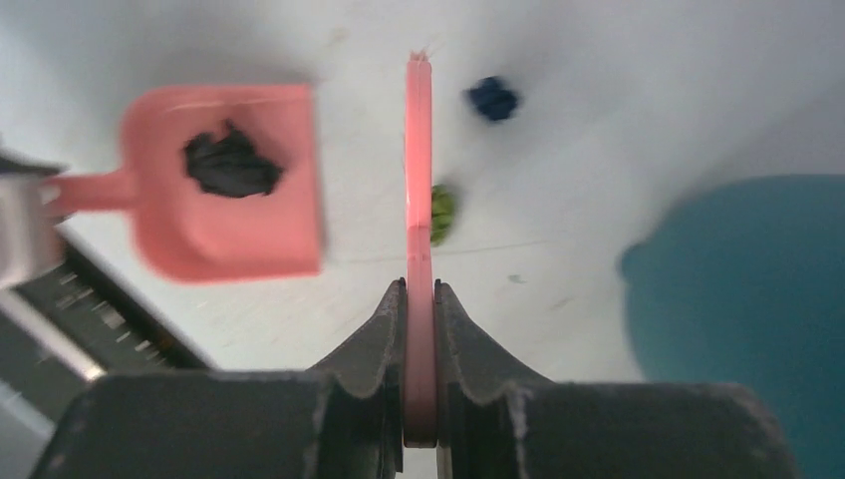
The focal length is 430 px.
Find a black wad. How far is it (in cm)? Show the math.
Position in the image: (231, 165)
Edges: (196, 136), (257, 193)
Span in the image = sqrt((257 - 196)**2 + (193 - 136)**2) = 83 px
Actual span ~ 5.9 cm
Depth = focal length * actual span / span in the image = 430 * 5.9 / 83 = 30.6 cm
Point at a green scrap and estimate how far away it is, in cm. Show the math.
Position in the image: (442, 213)
Edges: (444, 242), (445, 184)
Span in the image = sqrt((445 - 444)**2 + (242 - 184)**2) = 58 px
Actual span ~ 4.7 cm
Depth = focal length * actual span / span in the image = 430 * 4.7 / 58 = 34.8 cm
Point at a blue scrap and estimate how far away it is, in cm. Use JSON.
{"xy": [493, 98], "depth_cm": 32.5}
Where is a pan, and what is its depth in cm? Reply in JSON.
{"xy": [259, 230], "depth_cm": 34.5}
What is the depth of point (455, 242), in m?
0.360
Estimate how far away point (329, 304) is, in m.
0.369
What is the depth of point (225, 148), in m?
0.312
